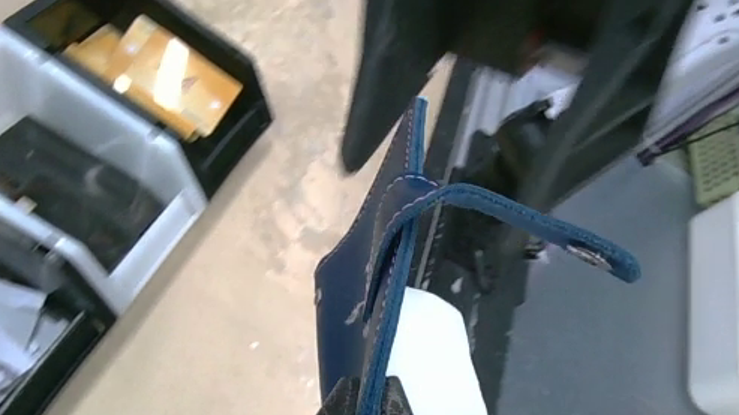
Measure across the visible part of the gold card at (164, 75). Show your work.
Physical span ≈ 10.3 cm
Edges: (119, 44), (222, 116)
Apparent span = sqrt((222 - 119)^2 + (116 - 44)^2) = 126 px
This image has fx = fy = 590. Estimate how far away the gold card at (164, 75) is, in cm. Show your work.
Depth = focal length * physical span / apparent span = 590 * 10.3 / 126 = 48.2 cm
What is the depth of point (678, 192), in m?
0.928
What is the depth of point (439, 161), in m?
0.694
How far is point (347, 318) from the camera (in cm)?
17.2
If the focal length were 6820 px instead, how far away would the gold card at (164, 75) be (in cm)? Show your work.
Depth = focal length * physical span / apparent span = 6820 * 10.3 / 126 = 557.5 cm
